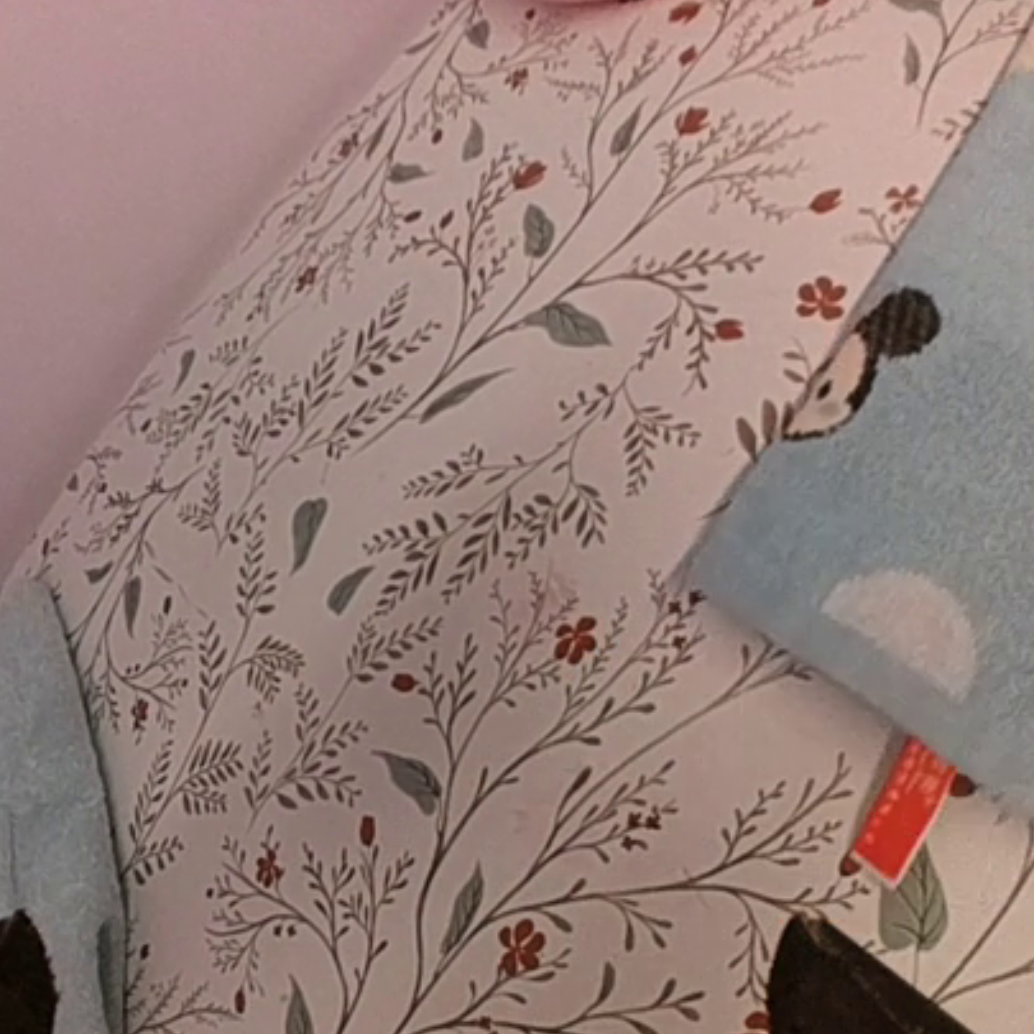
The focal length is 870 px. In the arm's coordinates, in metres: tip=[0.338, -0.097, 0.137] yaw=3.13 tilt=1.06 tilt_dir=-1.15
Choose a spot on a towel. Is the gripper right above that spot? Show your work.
Towel: pixel (981, 527)
Going straight down, the gripper lands at: (738, 946)
Offset right in the picture: about 0.079 m
Offset up in the picture: about 0.090 m
Picture right, in the arm's axes = (cos(yaw), sin(yaw)) = (cos(3.13), sin(3.13)) = (-1.000, 0.012)
Picture up, in the arm's axes = (-sin(yaw), cos(yaw)) = (-0.012, -1.000)
Move = offset right * picture right + offset up * picture up = 0.079 * (-1.000, 0.012) + 0.090 * (-0.012, -1.000) = (-0.080, -0.089) m
Target = tip + move = (0.338, -0.097) + (-0.080, -0.089) = (0.258, -0.186) m
Length of the move = sqrt((-0.080)^2 + (-0.089)^2) = 0.120 m
Lined up (within 0.02 m)? 0.120 >= 0.02, so no
